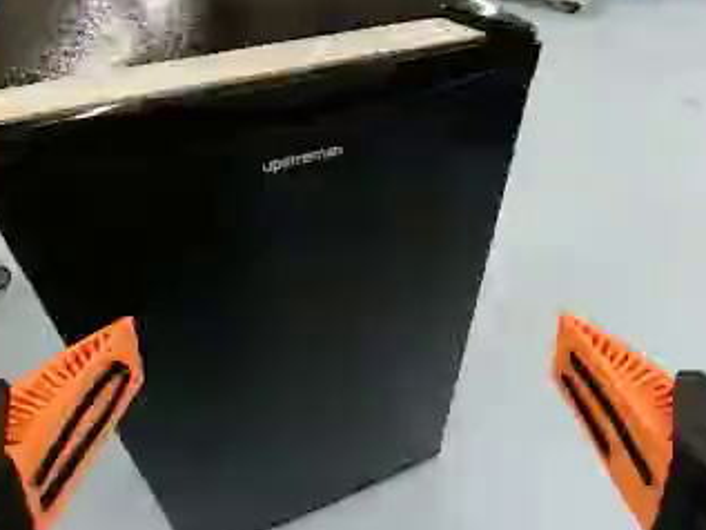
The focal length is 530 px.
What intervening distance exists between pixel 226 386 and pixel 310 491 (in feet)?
1.231

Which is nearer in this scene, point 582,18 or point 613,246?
point 613,246

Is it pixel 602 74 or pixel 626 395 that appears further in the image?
pixel 602 74

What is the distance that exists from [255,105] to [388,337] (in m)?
0.372

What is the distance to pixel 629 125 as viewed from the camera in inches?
74.24

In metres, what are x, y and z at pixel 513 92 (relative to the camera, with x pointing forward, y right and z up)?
(0.475, 0.147, 0.158)

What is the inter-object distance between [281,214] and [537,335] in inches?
36.86

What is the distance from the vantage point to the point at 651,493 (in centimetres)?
12.9

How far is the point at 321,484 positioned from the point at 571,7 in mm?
2779

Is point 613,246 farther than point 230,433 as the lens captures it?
Yes

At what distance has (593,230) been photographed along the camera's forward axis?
58.92 inches

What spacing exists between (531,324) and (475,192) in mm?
794

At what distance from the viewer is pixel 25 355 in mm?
1172

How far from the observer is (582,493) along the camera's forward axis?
99.6 centimetres

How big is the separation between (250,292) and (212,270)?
5.3cm

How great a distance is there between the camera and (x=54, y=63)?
0.413 metres

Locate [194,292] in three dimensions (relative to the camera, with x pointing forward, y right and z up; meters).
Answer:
(0.486, -0.144, -0.025)

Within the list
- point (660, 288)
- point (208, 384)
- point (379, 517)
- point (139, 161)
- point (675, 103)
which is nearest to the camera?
point (139, 161)

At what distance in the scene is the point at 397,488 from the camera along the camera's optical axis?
99.5cm

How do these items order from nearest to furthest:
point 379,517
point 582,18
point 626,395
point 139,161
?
point 626,395
point 139,161
point 379,517
point 582,18

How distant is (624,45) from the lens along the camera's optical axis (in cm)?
237.3

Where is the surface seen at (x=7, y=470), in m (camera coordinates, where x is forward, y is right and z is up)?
(0.117, -0.074, -0.044)

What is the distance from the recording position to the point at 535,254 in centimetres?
142.3
